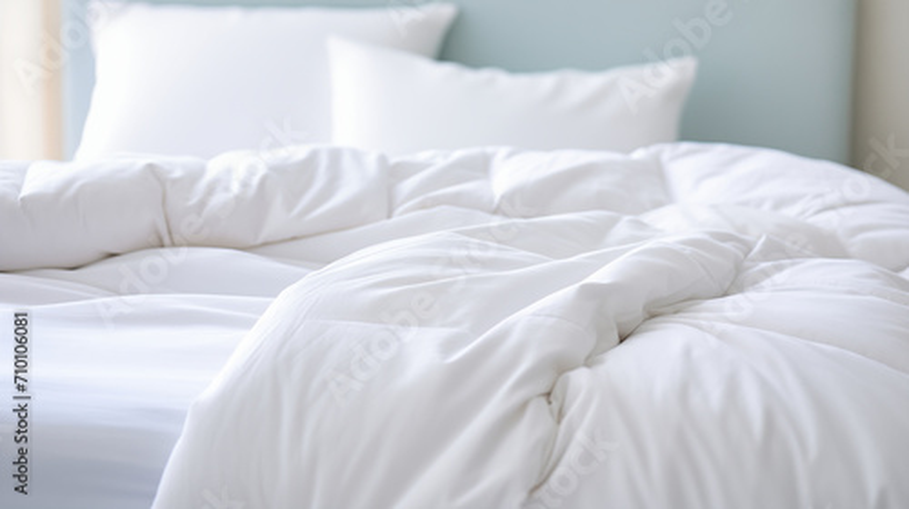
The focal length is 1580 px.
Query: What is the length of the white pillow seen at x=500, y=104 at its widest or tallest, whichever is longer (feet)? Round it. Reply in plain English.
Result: 2 ft.
